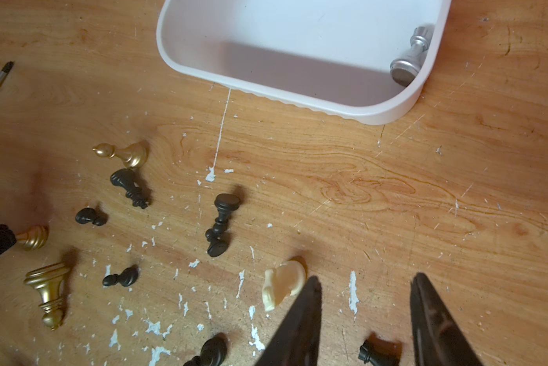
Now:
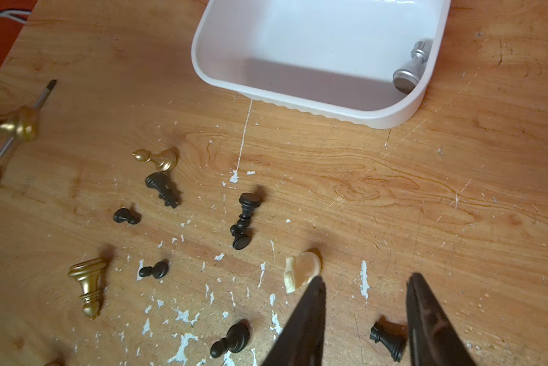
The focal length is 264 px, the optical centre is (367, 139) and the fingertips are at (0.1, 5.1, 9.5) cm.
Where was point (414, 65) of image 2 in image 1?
[414, 54]
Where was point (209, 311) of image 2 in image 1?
[183, 323]
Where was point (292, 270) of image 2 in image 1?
[271, 285]
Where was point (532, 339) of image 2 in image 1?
[536, 362]
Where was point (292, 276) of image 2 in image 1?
[271, 292]
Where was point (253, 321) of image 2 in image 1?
[230, 335]
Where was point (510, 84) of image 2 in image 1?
[519, 77]
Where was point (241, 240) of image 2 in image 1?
[217, 246]
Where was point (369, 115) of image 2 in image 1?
[361, 111]
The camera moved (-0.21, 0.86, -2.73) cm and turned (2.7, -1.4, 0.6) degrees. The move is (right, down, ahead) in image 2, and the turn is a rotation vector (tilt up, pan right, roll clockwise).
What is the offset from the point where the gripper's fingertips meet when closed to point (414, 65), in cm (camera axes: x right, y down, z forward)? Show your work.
Match in image 1: (414, 54)
Lens distortion: small
Without the rotation = (414, 54) rotated by (-2.7, 1.4, -0.6) degrees = (419, 67)
Shift in x = 419 - 414 = 5 px, too small to triangulate
Depth by eye ≈ 25.3 cm
Right of the camera ≈ 4.5 cm
Down from the camera ≈ -6.6 cm
Offset = (right, down, depth) - fingertips = (4.5, -6.6, 25.3) - (0.1, 5.1, 9.5) = (4.4, -11.7, 15.8) cm
Is that point where the fingertips would close? no
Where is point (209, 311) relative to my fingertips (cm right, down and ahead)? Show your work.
Match in image 1: (183, 323)
Lens distortion: small
Without the rotation = (183, 323) rotated by (-2.7, 1.4, -0.6) degrees = (188, 341)
Shift in y = 341 - 311 = 30 px
Pixels from centre = 341 - 139 = 202 px
Depth = (focal length · move down - pixels from centre · move ahead) / shift = (264 · 0.86 - 202 · (-2.73)) / 30 = (227.04 - (-551.46)) / 30 = 778.5 / 30 = 25.9 cm
Right of the camera ≈ -15.5 cm
Down from the camera ≈ 15.8 cm
Offset = (right, down, depth) - fingertips = (-15.5, 15.8, 25.9) - (0.1, 5.1, 9.5) = (-15.6, 10.7, 16.4) cm
Is that point where the fingertips would close? no
